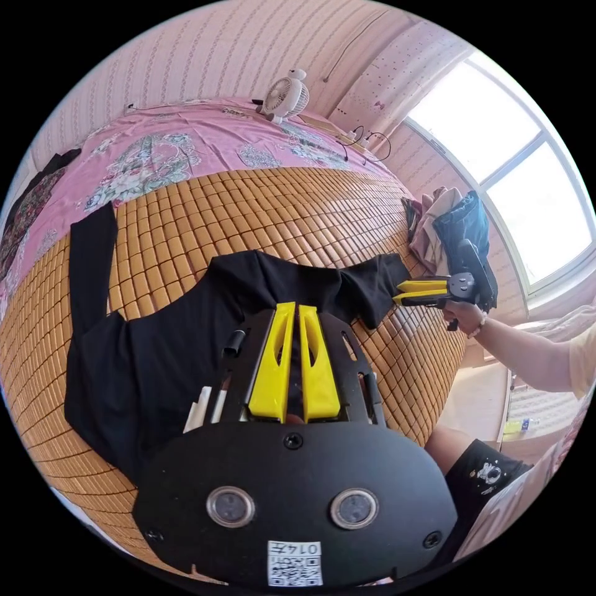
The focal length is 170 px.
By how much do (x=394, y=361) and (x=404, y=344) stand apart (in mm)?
56

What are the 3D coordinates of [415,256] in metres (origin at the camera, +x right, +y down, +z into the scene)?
(0.391, -0.164, 0.512)

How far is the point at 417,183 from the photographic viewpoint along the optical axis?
1.19 meters

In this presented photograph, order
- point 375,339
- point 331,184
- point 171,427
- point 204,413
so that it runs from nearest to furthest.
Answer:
point 204,413 < point 171,427 < point 375,339 < point 331,184

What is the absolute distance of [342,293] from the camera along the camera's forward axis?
314mm

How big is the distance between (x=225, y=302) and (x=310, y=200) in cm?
32.5

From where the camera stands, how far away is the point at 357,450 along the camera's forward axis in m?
0.04

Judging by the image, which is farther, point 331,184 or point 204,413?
point 331,184

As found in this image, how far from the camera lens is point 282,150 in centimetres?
45.4

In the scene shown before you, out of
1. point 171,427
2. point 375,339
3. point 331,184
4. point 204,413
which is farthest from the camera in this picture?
point 331,184

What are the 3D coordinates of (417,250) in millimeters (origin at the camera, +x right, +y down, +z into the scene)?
(395, -183, 500)

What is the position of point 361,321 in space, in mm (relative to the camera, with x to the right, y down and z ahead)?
(116, 32, 323)

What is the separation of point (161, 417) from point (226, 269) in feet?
0.72

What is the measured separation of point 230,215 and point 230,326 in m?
0.21

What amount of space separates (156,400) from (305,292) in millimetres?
266

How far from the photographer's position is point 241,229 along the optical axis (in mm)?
291

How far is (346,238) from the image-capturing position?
1.270 feet

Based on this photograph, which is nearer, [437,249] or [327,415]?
[327,415]

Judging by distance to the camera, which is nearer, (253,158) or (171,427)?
(171,427)

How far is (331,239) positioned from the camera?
1.196 ft

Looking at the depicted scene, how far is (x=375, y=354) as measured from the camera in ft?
1.04

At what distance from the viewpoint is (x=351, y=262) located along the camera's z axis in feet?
1.20

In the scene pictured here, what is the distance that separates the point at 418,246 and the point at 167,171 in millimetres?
760
